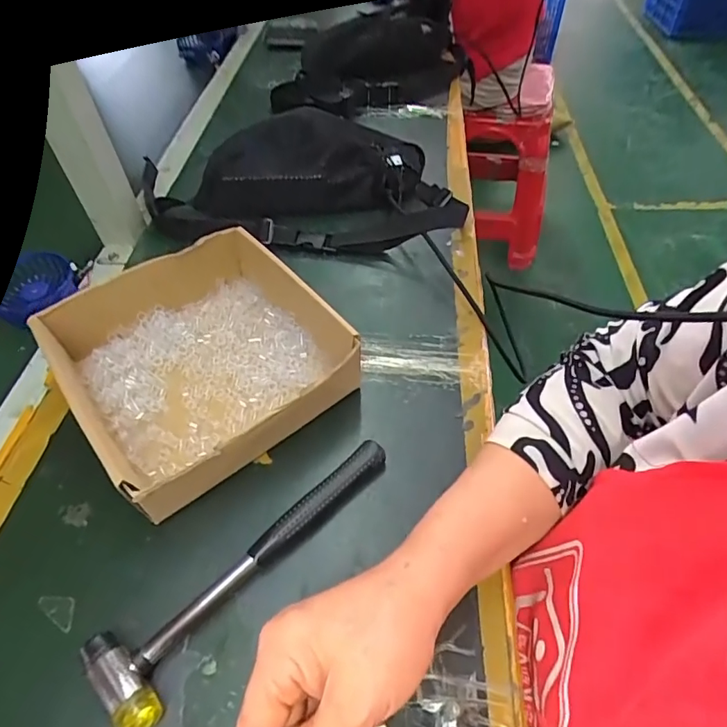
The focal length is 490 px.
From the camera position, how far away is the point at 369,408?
17.10 inches

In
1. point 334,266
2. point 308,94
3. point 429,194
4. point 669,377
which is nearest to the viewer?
point 669,377

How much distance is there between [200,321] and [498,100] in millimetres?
924

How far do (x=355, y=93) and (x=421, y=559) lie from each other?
0.663m

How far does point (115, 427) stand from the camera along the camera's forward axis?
406 millimetres

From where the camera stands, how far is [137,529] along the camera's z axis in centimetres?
36.5

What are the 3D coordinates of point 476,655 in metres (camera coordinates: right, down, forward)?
(0.073, 0.190, 0.321)

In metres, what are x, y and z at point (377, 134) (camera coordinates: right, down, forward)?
(0.016, -0.267, 0.575)

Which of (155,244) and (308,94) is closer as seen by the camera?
(155,244)

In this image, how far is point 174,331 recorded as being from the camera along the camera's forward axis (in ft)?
1.510

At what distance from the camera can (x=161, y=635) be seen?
309 millimetres

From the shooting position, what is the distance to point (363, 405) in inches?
17.18

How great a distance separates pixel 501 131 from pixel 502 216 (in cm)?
24.0

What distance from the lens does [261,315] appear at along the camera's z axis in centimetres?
47.9

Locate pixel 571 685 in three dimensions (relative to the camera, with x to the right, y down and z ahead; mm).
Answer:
(103, 160, 245)

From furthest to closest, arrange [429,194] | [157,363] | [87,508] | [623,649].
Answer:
[429,194] → [157,363] → [87,508] → [623,649]

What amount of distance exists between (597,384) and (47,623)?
15.54 inches

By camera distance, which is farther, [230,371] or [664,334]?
[230,371]

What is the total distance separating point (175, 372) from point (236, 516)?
147mm

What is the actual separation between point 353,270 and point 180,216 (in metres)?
0.210

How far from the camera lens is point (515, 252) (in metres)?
1.492

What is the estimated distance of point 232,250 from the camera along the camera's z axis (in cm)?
48.4

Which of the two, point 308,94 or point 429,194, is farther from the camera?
point 308,94
